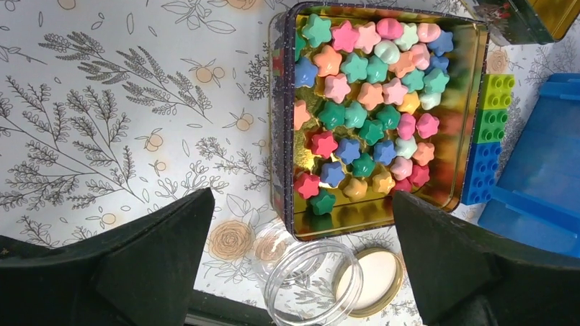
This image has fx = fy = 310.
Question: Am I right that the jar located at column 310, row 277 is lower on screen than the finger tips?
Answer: Yes.

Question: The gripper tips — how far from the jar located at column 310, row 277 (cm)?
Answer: 20.1cm.

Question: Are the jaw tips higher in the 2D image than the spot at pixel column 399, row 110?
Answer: No.

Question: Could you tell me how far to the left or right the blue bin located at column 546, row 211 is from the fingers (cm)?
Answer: Right 25.7cm.

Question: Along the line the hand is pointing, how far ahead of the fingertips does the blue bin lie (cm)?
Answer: 8.2cm.

